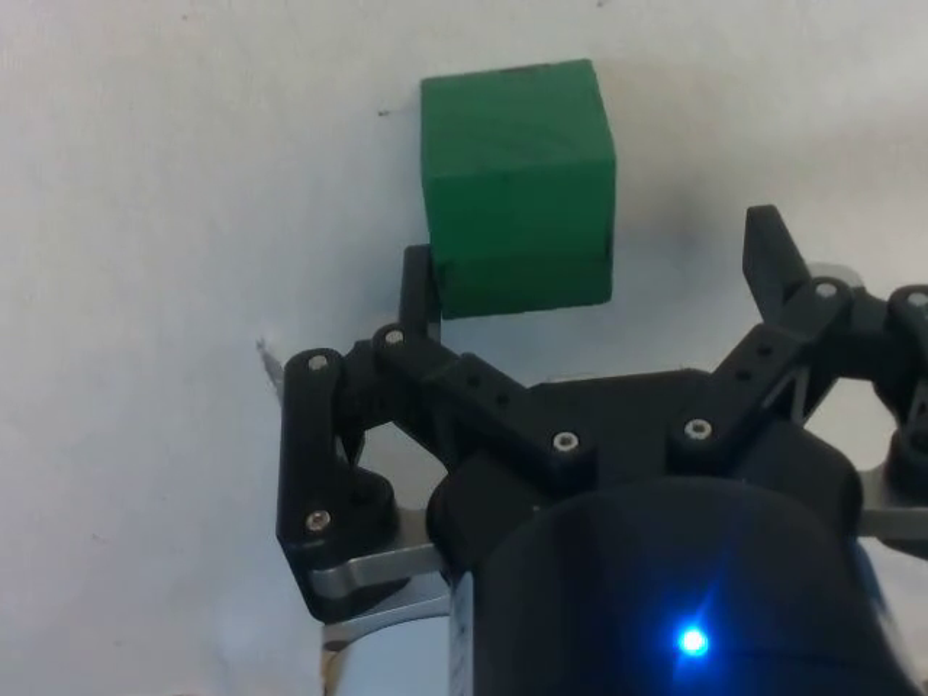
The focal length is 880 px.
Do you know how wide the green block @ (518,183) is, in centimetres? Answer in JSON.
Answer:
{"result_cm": 4.8}
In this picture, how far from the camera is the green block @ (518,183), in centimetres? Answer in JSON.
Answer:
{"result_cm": 21.8}
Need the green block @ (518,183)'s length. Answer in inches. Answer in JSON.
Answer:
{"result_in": 2.7}
